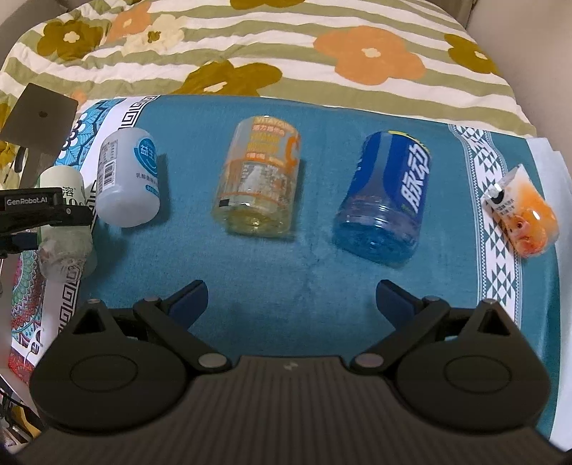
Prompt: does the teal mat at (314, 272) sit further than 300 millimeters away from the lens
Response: No.

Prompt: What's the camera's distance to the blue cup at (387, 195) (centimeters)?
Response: That's 16.5 centimeters.

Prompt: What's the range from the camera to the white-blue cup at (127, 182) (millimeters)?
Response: Roughly 179 millimeters from the viewpoint.

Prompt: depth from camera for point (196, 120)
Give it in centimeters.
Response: I'd estimate 26.3 centimeters.

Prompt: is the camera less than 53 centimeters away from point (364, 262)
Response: Yes.

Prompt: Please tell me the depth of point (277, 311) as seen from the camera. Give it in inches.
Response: Its depth is about 8.0 inches.

